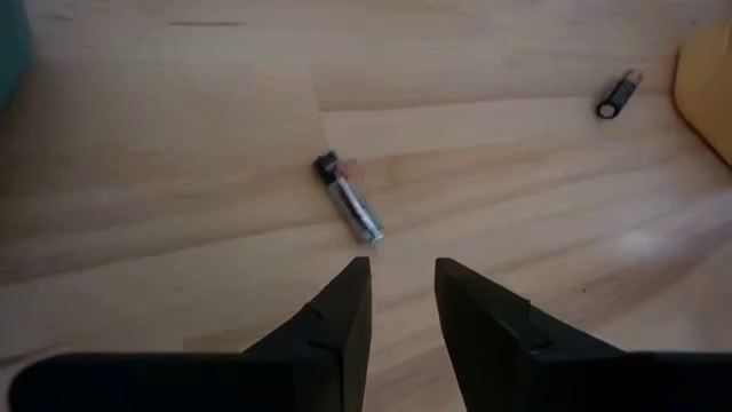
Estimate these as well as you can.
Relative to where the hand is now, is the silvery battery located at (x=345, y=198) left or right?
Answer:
left
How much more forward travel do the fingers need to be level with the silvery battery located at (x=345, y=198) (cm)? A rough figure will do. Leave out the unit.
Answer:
6
